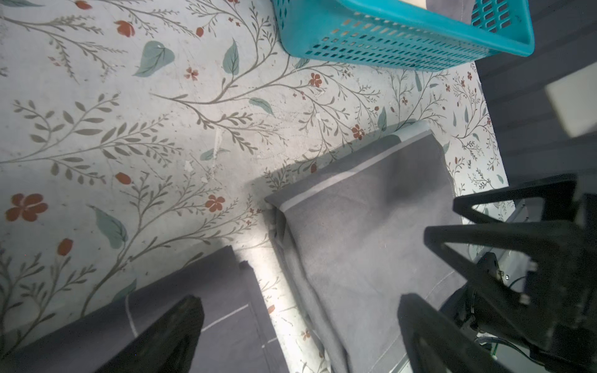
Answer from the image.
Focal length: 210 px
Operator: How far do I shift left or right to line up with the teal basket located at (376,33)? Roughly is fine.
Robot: About 7 cm to the right.
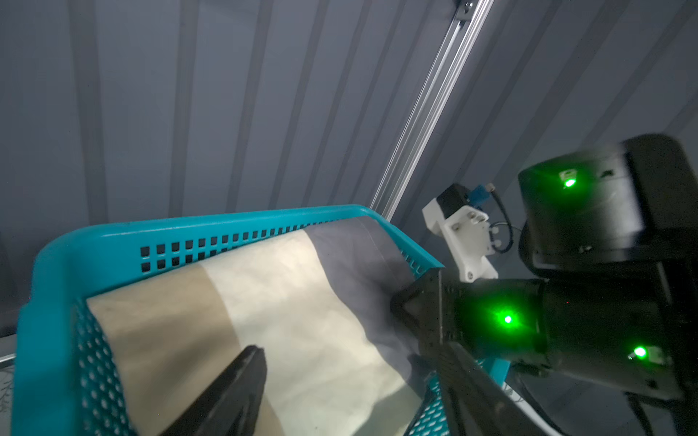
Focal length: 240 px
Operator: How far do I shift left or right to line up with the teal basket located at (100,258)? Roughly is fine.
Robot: About 18 cm to the left.
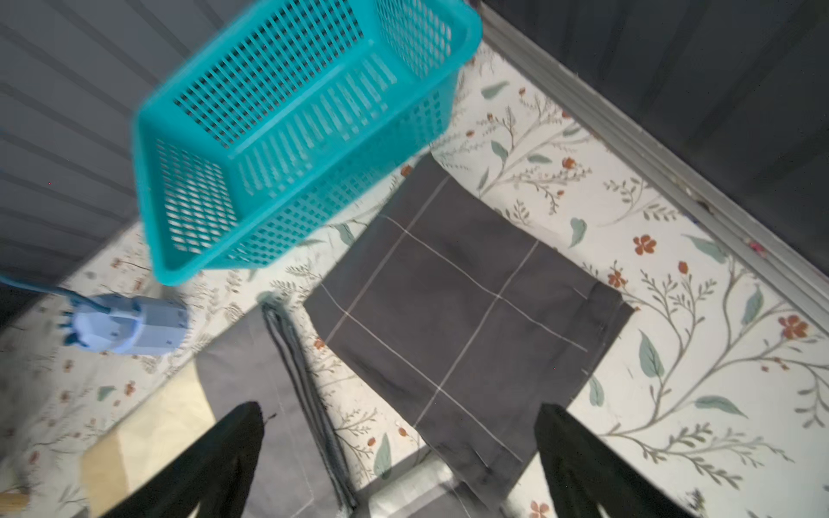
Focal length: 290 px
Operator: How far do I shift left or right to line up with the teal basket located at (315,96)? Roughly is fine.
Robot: About 14 cm to the left.
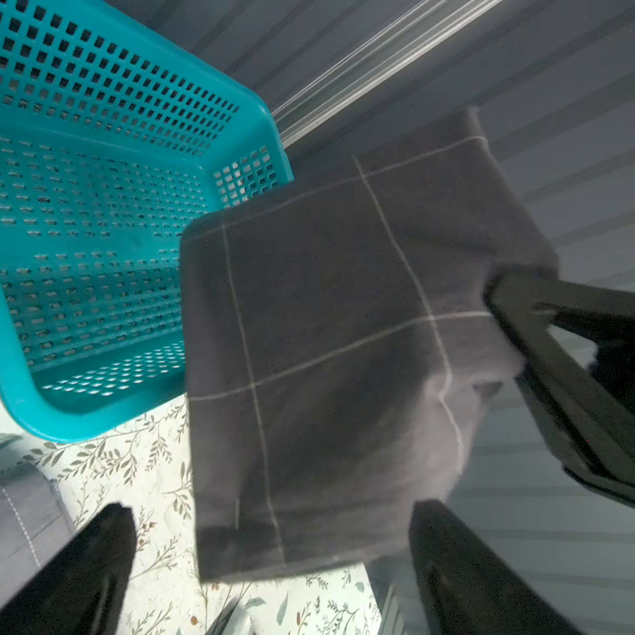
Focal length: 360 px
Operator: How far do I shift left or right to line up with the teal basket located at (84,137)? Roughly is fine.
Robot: About 17 cm to the left.
